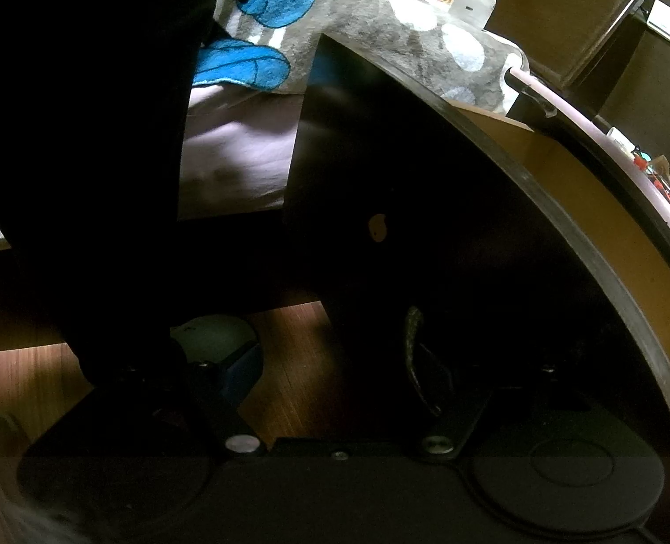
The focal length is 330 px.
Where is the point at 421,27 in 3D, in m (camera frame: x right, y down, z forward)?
(0.099, -0.287, 0.298)

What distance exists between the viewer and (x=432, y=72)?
334 millimetres

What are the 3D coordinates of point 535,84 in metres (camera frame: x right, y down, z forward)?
(0.225, -0.215, 0.277)

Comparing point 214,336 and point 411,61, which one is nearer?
point 411,61

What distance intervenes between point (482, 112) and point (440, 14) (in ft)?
0.562

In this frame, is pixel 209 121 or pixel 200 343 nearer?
pixel 209 121

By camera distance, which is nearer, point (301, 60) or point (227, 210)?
point (301, 60)

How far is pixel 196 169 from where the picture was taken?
0.279 meters

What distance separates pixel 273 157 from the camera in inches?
12.05

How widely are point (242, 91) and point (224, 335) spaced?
300 mm

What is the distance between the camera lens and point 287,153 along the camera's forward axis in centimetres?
30.9

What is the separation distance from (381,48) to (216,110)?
0.622 ft

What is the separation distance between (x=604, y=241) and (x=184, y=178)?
1.396ft

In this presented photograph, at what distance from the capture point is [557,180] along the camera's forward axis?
0.984ft

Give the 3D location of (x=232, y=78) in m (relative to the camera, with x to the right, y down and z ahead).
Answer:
(-0.086, -0.162, 0.232)

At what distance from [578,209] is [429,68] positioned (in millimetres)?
237

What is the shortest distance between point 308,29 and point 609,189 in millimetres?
336

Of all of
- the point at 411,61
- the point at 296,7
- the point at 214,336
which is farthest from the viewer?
the point at 214,336

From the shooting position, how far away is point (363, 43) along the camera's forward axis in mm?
286

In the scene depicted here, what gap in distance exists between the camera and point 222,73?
9.08 inches

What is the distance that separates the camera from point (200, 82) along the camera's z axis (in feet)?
0.755

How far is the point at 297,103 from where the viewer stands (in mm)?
281

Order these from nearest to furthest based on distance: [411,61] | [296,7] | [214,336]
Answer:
[296,7] → [411,61] → [214,336]
